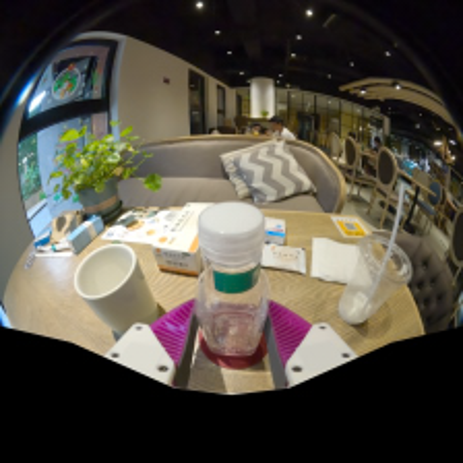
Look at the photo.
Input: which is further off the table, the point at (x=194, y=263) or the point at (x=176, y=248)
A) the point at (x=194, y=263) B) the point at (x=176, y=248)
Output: B)
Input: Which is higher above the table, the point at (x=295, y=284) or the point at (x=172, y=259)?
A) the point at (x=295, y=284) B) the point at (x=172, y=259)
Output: B)
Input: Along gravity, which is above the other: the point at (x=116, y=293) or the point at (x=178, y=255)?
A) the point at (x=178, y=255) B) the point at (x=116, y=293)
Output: B)
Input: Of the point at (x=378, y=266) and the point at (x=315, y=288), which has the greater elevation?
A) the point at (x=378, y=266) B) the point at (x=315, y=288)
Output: A)
